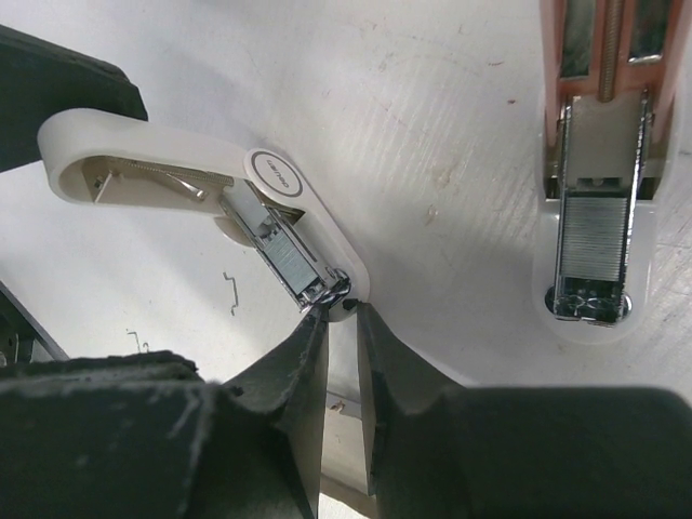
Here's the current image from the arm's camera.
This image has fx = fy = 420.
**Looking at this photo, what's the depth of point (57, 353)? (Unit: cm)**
28.0

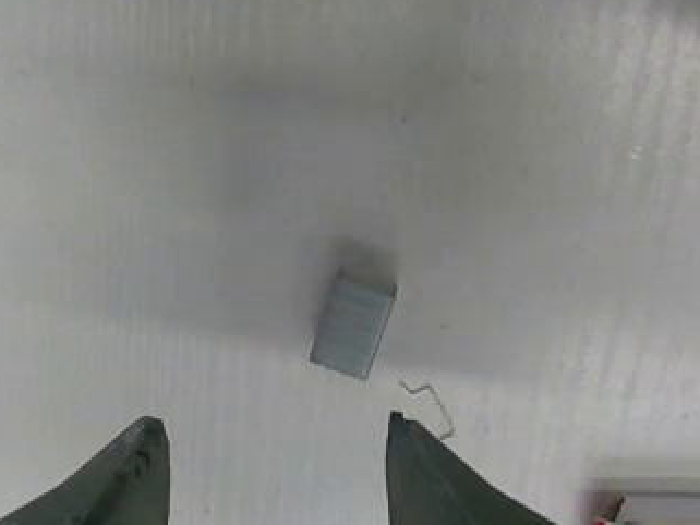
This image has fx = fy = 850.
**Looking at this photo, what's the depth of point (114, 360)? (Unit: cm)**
19.0

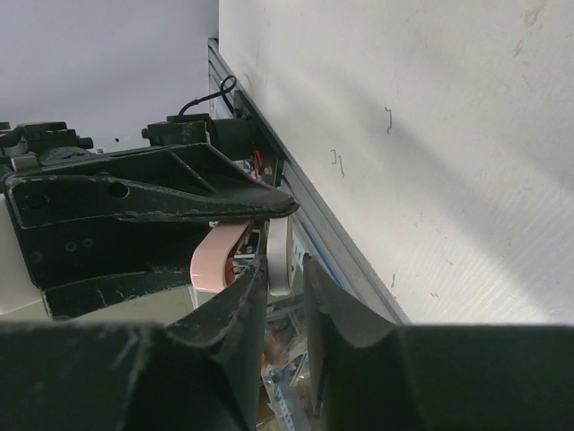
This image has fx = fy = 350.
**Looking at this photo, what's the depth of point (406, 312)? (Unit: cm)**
27.0

